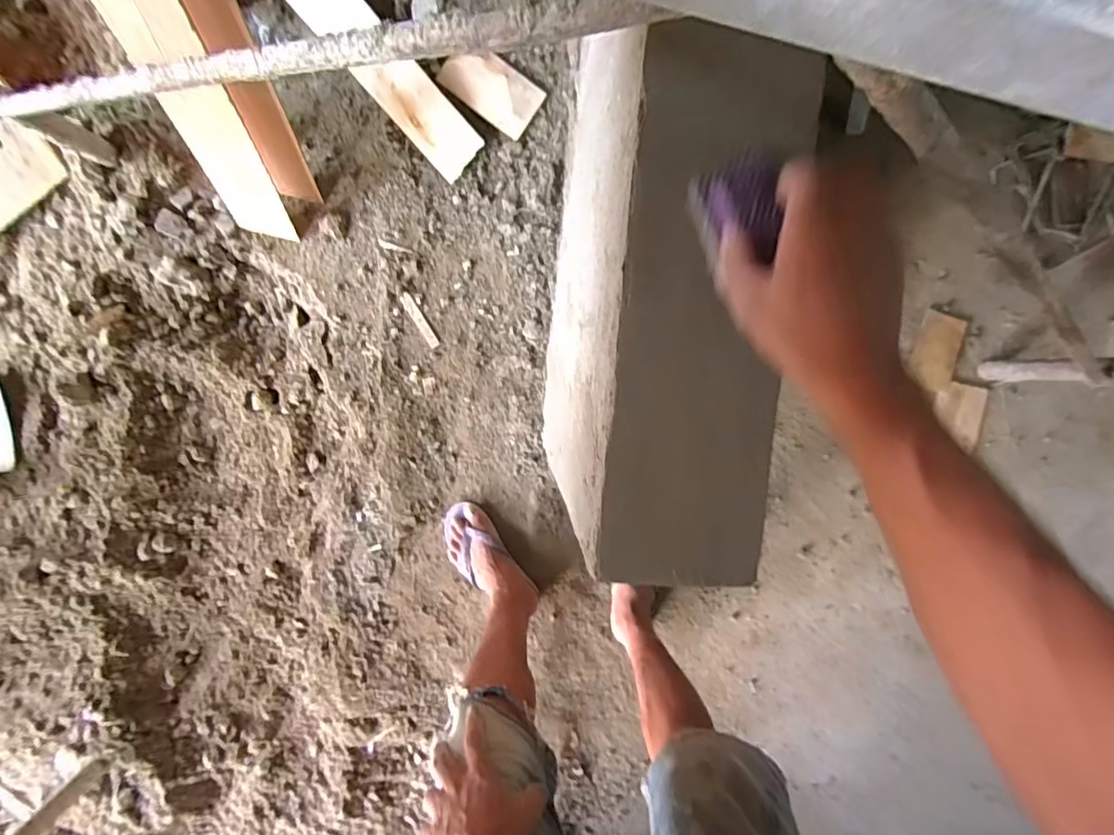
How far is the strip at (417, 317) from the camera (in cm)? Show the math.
Edges: (402, 293), (437, 348)
Real size ~ 13.1 cm
Size in pixels = sqrt((437 - 402)**2 + (348 - 293)**2) = 65 px
Focal length ~ 530 px
Depth = focal length * real size / size in pixels = 530 * 13.1 / 65 = 106.8 cm
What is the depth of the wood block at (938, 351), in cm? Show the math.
Edges: (947, 313), (924, 389)
Real size ~ 17.2 cm
Size in pixels = sqrt((947 - 924)**2 + (389 - 313)**2) = 79 px
Depth = focal length * real size / size in pixels = 530 * 17.2 / 79 = 115.4 cm
